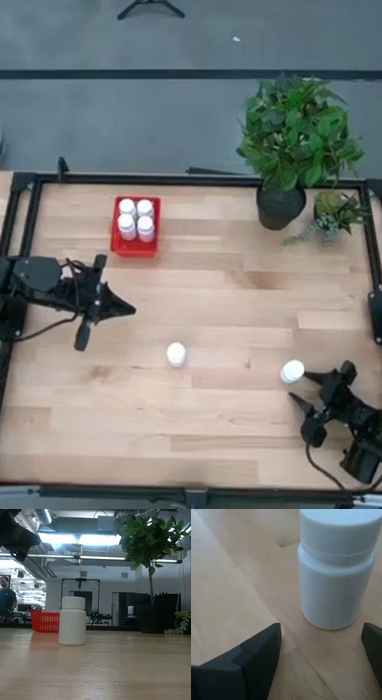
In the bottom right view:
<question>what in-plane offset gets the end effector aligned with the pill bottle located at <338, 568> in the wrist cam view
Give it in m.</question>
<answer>0.003m right and 0.044m up</answer>
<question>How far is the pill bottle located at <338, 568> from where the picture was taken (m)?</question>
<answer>0.081m</answer>
